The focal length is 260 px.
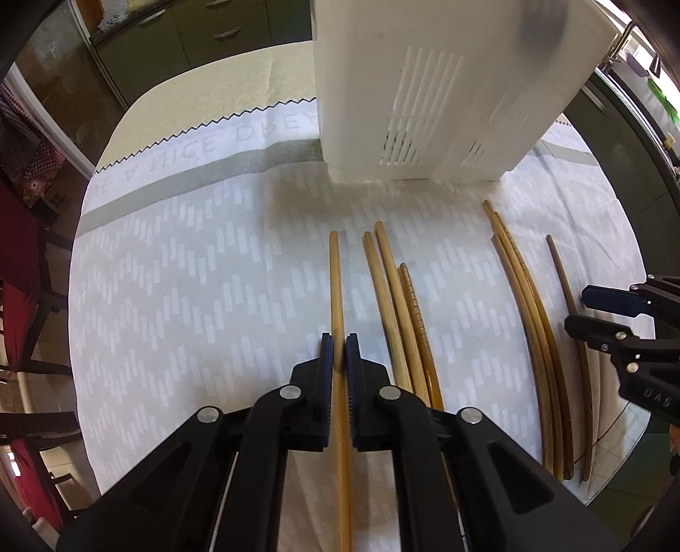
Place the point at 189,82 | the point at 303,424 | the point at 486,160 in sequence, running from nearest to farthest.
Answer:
the point at 303,424, the point at 486,160, the point at 189,82

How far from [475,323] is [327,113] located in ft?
0.442

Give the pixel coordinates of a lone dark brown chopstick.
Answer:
(565, 289)

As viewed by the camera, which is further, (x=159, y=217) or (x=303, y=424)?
(x=159, y=217)

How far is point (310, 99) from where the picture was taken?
181 millimetres

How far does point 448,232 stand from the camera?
5.85 inches

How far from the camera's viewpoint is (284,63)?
0.666 ft

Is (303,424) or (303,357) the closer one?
(303,424)

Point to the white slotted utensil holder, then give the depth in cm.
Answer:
(429, 85), 8.2 cm

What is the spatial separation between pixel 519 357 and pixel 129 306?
0.251 meters

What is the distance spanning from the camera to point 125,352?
12.3 centimetres

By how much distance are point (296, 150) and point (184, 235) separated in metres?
0.094

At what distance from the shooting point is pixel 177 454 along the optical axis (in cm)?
5.0

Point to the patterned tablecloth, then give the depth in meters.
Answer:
(178, 306), 0.133 meters

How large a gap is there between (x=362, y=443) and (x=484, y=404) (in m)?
0.096

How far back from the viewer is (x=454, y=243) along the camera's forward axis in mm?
147

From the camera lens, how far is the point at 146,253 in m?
0.141

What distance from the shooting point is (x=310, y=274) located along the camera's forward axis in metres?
0.139

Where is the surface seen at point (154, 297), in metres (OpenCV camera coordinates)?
(-0.114, 0.011, 0.134)

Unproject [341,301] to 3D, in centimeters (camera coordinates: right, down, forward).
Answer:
(0.2, 1.2, 13.5)
